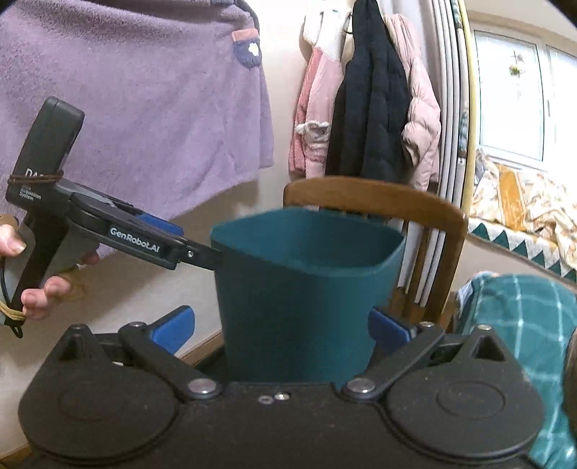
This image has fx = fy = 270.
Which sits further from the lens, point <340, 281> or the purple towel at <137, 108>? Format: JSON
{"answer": "purple towel at <137, 108>"}
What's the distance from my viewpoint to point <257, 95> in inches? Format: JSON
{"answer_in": 30.2}
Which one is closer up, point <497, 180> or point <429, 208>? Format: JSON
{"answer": "point <429, 208>"}
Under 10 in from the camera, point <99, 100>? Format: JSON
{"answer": false}
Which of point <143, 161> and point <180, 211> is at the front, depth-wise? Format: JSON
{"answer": "point <143, 161>"}
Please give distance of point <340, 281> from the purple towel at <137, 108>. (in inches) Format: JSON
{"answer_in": 23.3}
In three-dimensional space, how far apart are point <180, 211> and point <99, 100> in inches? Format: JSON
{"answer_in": 14.2}
